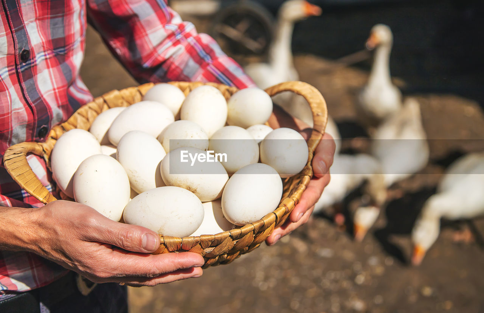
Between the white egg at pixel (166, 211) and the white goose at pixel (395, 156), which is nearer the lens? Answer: The white egg
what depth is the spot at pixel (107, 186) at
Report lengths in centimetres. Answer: 51 centimeters
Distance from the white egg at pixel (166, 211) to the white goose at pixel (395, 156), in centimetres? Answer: 106 centimeters
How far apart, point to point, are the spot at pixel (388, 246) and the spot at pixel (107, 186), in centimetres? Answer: 93 centimeters
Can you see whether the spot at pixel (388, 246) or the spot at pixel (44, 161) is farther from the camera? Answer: The spot at pixel (388, 246)
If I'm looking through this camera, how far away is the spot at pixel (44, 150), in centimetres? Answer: 55 centimeters
